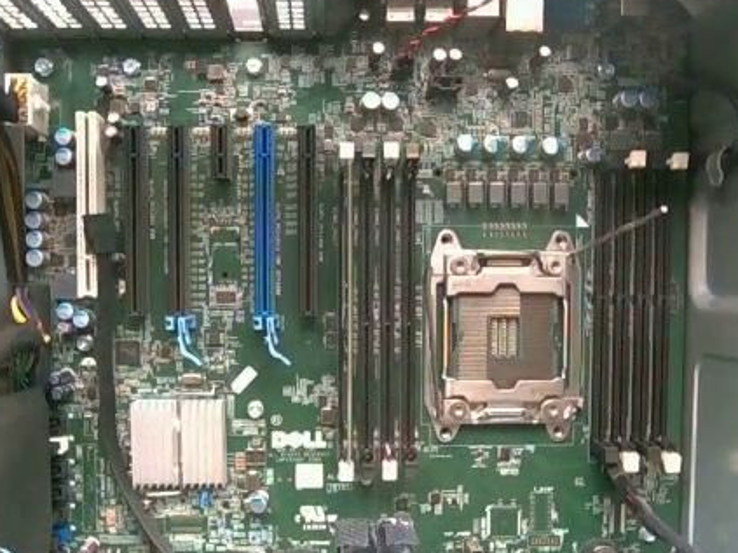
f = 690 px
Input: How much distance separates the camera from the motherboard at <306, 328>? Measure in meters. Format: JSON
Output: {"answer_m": 0.332}
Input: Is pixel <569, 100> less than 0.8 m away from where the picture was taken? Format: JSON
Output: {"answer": true}
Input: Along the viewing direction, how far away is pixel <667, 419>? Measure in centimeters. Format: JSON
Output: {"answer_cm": 34.2}
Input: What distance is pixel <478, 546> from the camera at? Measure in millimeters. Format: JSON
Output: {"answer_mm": 335}
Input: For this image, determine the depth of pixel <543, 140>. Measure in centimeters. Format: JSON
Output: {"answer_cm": 33.5}
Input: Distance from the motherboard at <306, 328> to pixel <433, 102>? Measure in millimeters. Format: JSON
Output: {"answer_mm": 126}
